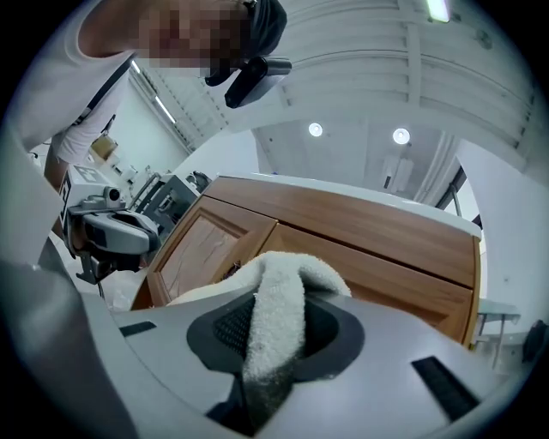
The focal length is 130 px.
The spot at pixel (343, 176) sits 5.94m from the camera.
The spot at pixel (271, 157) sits 7.54m from the camera.
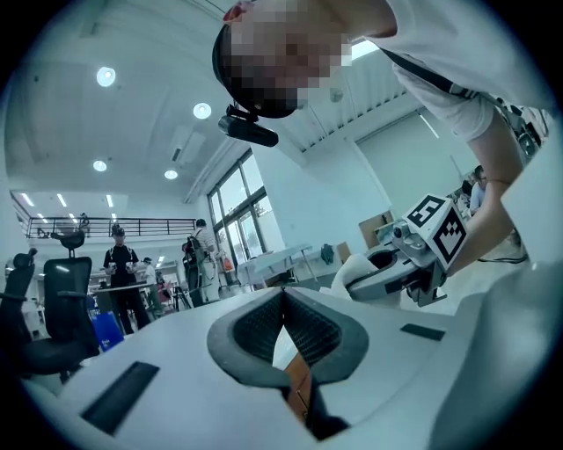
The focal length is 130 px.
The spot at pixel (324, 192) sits 2.77m from the camera.
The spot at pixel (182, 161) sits 4.32m from the camera.
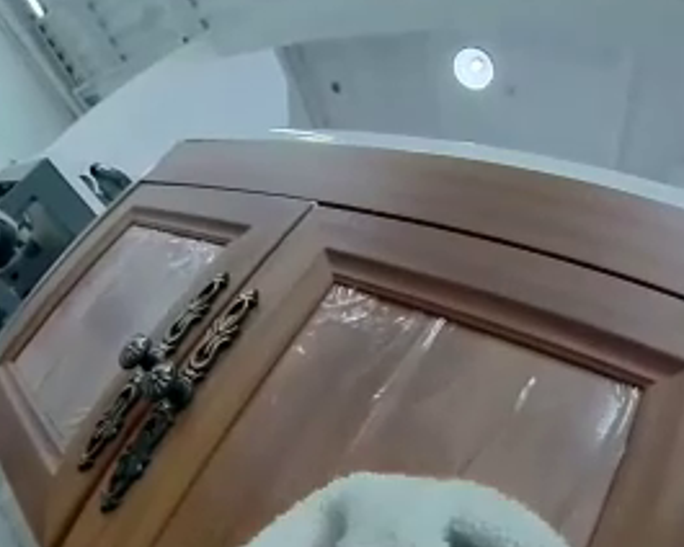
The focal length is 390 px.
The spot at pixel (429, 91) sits 6.10m from the camera.
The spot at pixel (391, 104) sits 6.75m from the camera.
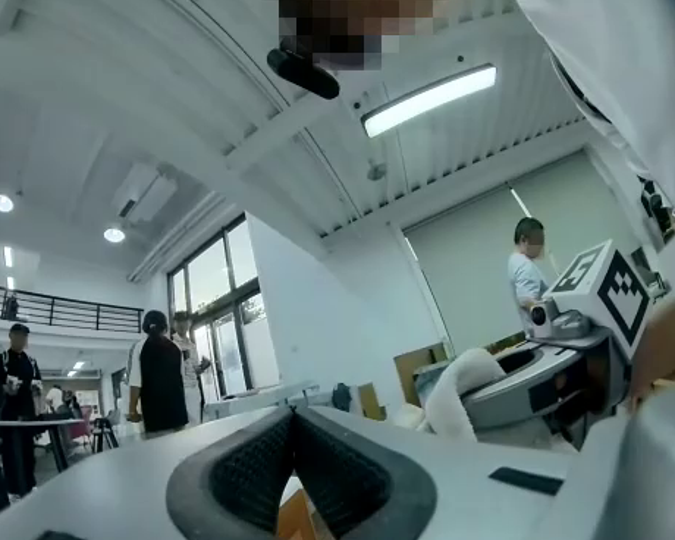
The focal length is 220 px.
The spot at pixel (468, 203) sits 3.16m from the camera.
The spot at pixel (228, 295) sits 4.27m from the camera.
